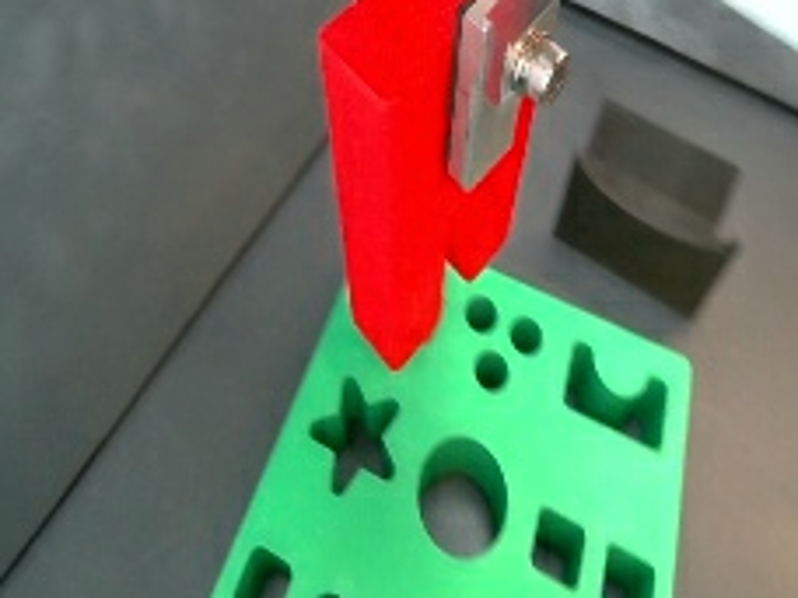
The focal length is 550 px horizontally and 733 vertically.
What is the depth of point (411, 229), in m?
0.155
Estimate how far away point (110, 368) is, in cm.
38.2
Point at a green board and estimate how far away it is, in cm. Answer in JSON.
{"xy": [554, 431], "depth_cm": 33.5}
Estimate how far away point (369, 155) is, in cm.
13.6
